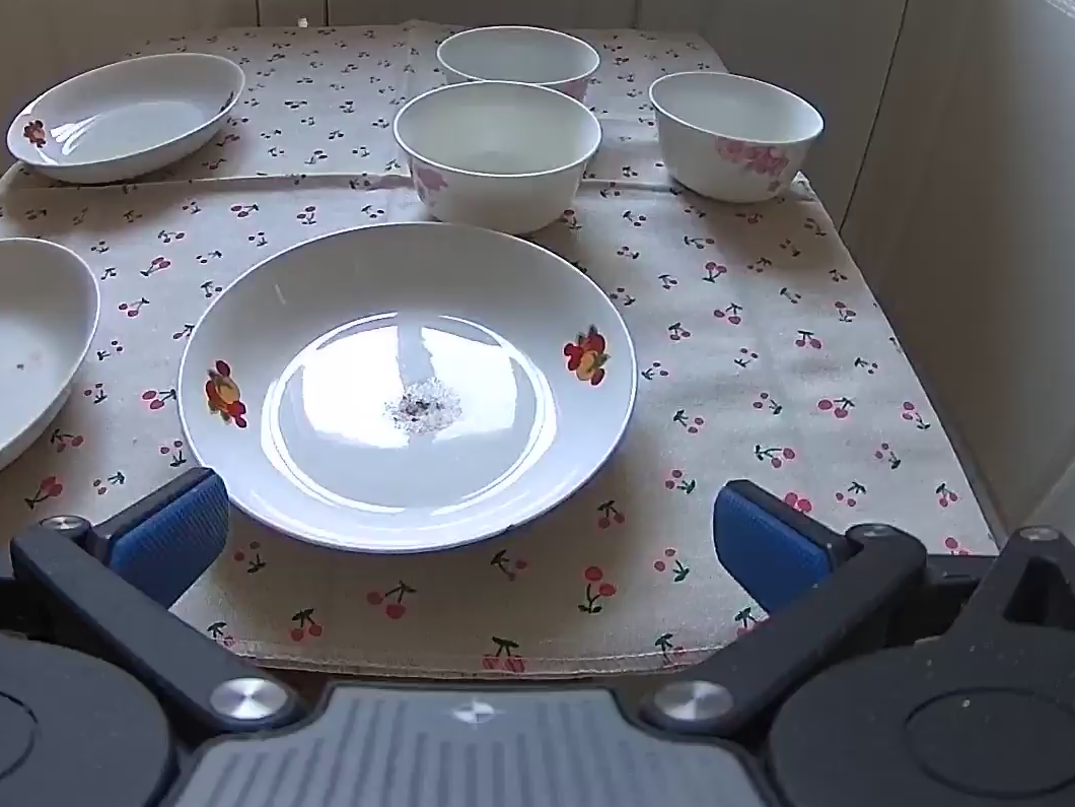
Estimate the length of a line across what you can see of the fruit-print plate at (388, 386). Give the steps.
Physical size ≈ 17.8 cm
Edges: (178, 388), (635, 388)
Size in pixels = 635 - 178 = 457 px
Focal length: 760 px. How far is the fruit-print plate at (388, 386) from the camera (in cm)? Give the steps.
Distance from the camera = focal length × physical size / size in pixels = 760 × 17.8 / 457 = 29.6 cm
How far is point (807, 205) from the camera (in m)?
0.45
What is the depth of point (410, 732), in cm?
5.2
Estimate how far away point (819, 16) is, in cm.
86.7
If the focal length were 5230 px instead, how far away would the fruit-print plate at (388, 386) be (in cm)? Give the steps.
Distance from the camera = focal length × physical size / size in pixels = 5230 × 17.8 / 457 = 203.7 cm
